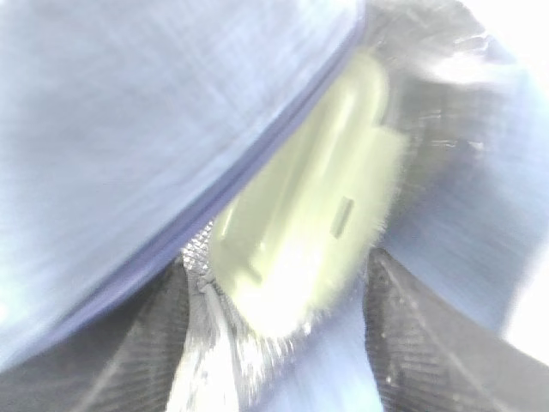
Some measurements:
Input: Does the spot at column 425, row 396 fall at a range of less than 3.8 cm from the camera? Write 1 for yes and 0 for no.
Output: 0
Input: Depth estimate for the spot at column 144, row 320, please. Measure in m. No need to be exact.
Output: 0.09 m
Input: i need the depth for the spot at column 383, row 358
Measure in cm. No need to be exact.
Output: 10 cm
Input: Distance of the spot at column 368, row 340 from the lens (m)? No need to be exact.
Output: 0.11 m
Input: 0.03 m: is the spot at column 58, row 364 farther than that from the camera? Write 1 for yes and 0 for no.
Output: 1
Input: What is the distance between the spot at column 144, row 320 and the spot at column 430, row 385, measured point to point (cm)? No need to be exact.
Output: 5 cm
